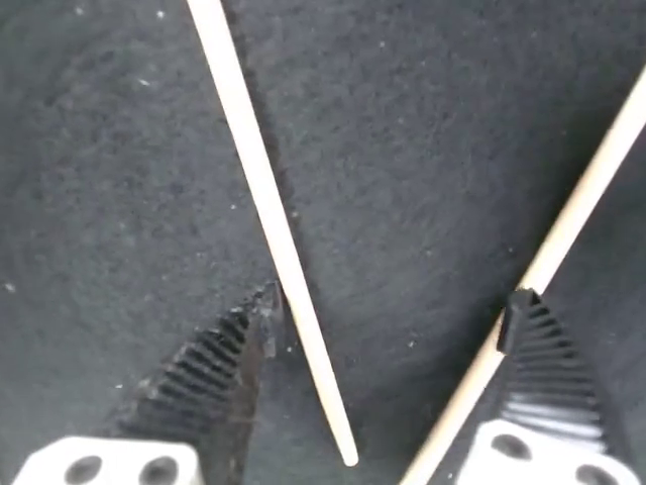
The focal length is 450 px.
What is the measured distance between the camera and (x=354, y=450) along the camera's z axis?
0.144 m

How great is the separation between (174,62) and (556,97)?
0.292ft

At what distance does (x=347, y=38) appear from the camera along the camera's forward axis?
0.331ft

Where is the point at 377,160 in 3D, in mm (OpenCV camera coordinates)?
(11, -20, 112)

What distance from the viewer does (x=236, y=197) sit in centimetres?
11.3

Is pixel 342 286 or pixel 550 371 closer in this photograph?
pixel 550 371

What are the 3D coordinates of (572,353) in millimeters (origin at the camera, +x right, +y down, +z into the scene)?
(49, 22, 93)

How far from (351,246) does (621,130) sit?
0.070 metres

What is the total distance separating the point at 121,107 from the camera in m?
0.103

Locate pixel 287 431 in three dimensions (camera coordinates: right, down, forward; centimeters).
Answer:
(-1.4, 5.8, 14.1)

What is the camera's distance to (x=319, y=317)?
0.127 m

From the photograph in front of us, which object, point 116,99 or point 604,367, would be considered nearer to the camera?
point 116,99

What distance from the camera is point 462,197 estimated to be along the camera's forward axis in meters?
0.117

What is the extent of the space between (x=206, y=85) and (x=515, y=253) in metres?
0.090

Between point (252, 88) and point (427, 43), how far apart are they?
4.1 cm

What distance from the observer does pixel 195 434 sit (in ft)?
0.266

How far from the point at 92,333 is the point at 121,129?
0.184ft

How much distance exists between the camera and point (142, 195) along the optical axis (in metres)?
0.111

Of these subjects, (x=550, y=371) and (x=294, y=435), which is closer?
(x=550, y=371)

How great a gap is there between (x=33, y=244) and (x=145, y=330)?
35 millimetres

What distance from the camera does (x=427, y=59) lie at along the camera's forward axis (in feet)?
0.340
